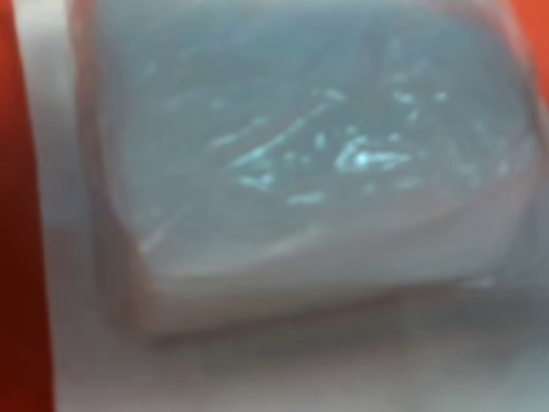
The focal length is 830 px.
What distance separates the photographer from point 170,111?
0.087 meters

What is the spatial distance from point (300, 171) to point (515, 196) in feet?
0.082

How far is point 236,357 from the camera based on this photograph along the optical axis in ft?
0.320

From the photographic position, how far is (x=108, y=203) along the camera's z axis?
0.092m

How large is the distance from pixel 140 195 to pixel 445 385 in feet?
0.136

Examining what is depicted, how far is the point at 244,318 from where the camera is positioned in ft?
0.316

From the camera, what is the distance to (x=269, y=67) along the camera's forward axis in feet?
0.294

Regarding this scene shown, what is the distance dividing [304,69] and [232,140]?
1.1 centimetres

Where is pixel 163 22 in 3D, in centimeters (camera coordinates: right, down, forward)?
(-1.2, -2.0, 9.1)

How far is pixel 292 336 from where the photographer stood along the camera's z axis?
0.099m

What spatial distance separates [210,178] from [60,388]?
0.103 feet

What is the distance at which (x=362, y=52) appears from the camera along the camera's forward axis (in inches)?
3.59

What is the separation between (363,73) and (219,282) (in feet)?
0.090

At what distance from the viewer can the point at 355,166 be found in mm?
87

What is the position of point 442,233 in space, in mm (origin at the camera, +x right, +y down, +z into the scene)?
(18, 3, 93)

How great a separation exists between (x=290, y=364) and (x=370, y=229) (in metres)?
0.020

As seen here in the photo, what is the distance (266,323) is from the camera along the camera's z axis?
3.88 inches

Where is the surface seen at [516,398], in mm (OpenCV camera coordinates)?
(27, 22, 98)
